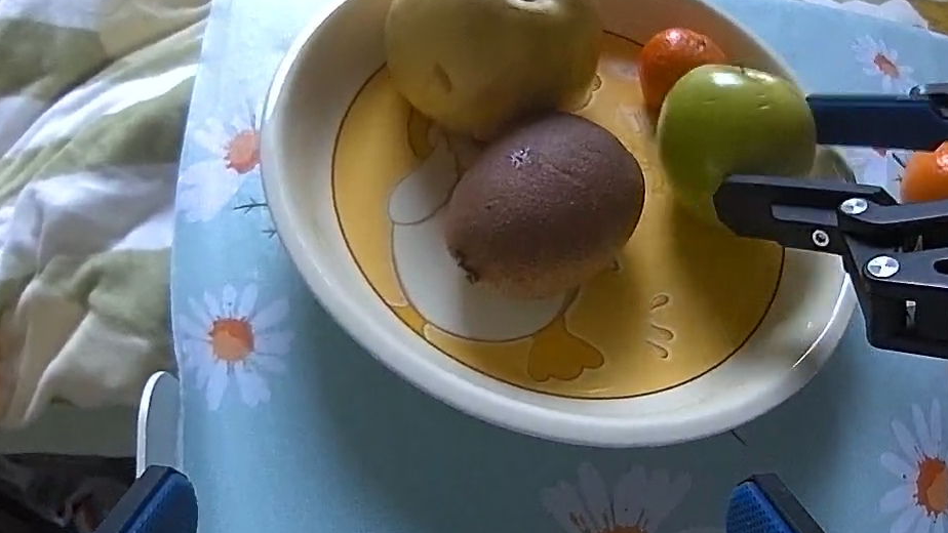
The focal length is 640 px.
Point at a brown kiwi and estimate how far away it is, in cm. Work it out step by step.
Position in the image: (551, 200)
Endpoints: (482, 154), (609, 266)
Span in pixels = √((609 - 482)² + (266 - 154)²) = 169 px
True span ≈ 4.7 cm
Depth = focal length × true span / span in pixels = 640 × 4.7 / 169 = 17.8 cm
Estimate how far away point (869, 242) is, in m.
0.13
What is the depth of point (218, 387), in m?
0.17
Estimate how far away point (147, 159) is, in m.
0.38
